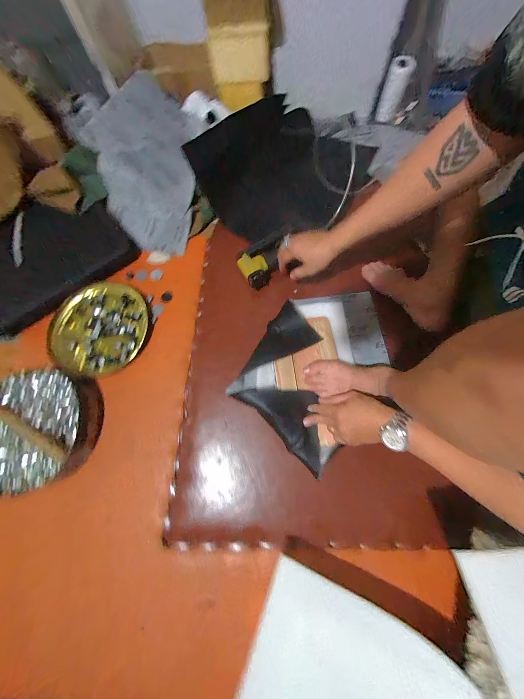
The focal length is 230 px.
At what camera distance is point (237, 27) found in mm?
537

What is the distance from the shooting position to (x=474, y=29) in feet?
2.12

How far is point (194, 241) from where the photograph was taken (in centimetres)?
69.1

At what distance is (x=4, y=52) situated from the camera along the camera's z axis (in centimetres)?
70.6

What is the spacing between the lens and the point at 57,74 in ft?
2.56

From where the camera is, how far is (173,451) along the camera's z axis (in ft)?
1.72

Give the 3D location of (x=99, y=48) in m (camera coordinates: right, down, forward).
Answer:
(-0.470, -0.872, 0.663)

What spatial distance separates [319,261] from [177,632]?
74.8 centimetres

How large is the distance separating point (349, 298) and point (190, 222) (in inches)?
20.12

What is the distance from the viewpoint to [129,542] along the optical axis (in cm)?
48.3

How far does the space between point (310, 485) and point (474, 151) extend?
1.981ft

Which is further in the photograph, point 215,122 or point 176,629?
point 215,122

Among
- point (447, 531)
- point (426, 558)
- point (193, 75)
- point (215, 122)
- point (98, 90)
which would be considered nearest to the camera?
point (447, 531)

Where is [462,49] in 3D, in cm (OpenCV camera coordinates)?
(59.1, -88.5, 67.4)

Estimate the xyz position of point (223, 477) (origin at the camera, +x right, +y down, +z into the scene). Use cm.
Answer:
(-8.3, 27.5, 49.1)

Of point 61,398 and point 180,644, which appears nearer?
point 180,644

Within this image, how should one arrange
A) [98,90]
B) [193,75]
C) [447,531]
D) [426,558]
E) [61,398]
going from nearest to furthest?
[447,531]
[426,558]
[61,398]
[193,75]
[98,90]

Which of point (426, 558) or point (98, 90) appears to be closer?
point (426, 558)

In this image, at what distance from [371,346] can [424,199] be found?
316 millimetres

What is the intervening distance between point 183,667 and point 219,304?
0.70m

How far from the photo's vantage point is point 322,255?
0.46 metres

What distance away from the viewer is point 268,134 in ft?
2.25

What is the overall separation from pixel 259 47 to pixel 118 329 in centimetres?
79.7
